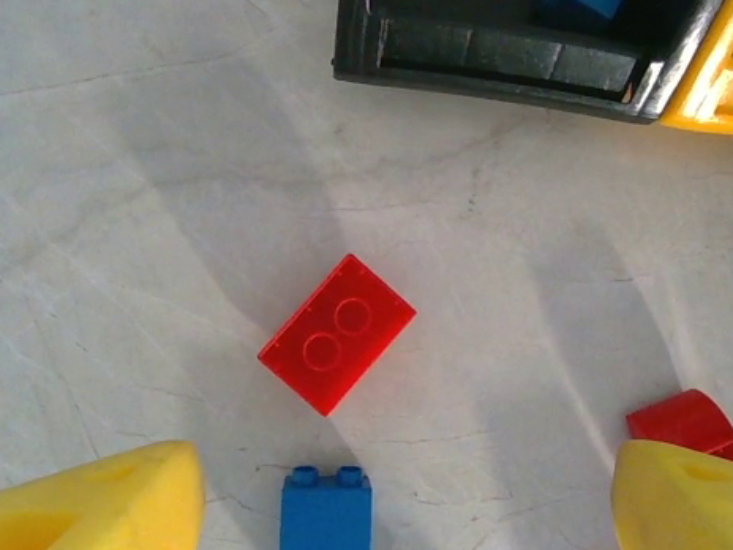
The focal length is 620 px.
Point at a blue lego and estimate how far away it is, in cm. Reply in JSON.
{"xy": [326, 508], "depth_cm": 21.5}
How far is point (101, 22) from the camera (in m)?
0.233
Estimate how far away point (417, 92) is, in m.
0.247
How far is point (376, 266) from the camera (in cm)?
23.9
